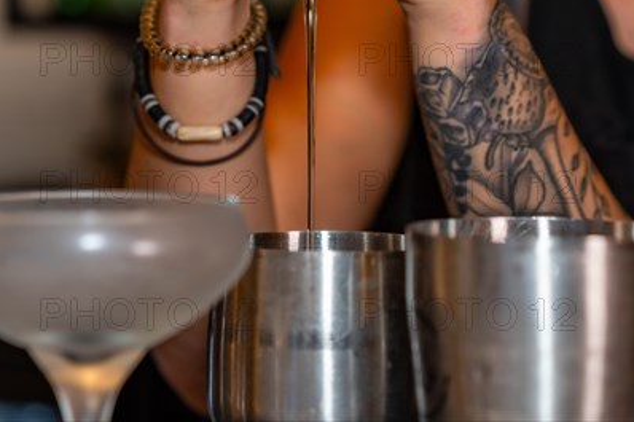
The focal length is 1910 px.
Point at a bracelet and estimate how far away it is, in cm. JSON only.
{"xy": [201, 131], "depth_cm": 101.8}
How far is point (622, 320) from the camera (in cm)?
72.4
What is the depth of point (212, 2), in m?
0.969
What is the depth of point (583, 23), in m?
1.247
